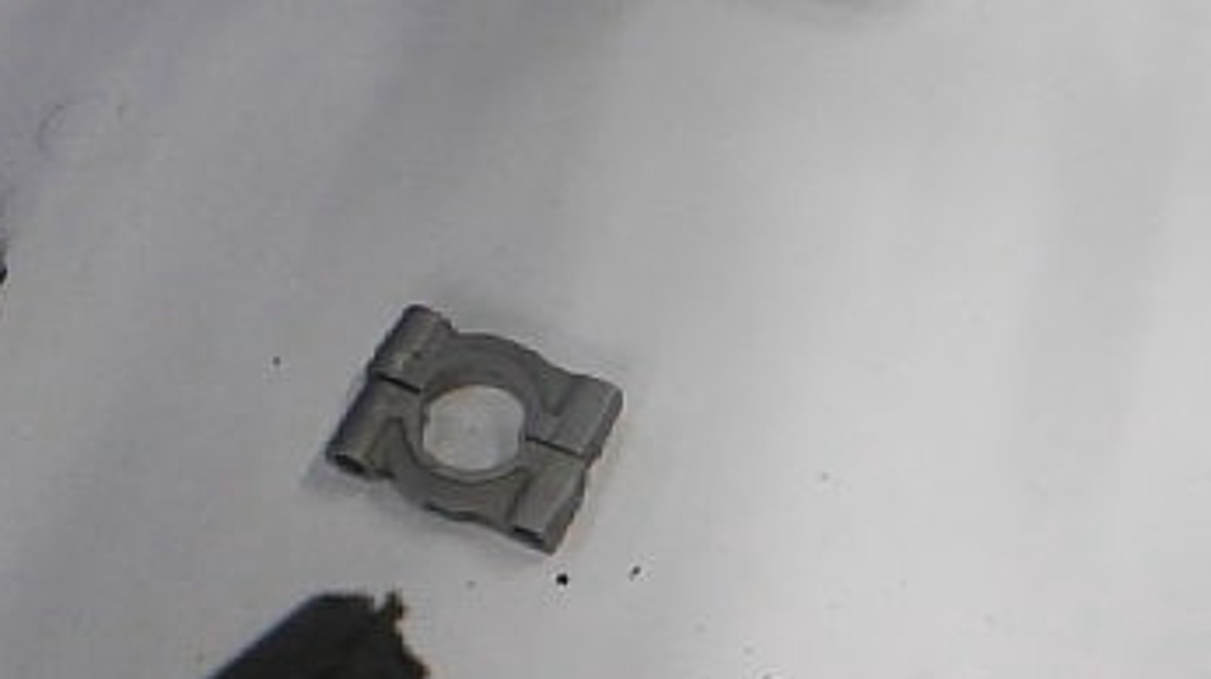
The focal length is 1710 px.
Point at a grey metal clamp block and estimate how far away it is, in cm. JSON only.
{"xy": [523, 498], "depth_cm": 36.0}
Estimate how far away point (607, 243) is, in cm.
40.7
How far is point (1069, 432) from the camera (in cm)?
39.1
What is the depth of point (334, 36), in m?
0.431
